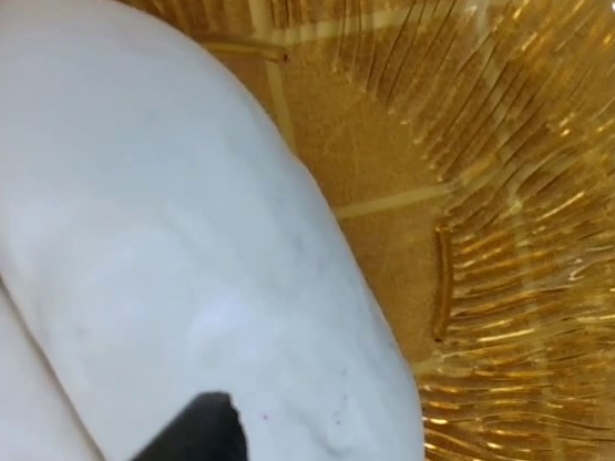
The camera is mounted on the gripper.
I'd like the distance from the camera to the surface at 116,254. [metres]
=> approx. 0.158 m
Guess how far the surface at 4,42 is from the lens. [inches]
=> approx. 6.6 in
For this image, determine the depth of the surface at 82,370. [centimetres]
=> approx. 16.2 cm
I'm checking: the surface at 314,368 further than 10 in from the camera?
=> no
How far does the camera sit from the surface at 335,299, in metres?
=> approx. 0.173 m
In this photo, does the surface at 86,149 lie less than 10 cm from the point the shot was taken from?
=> no
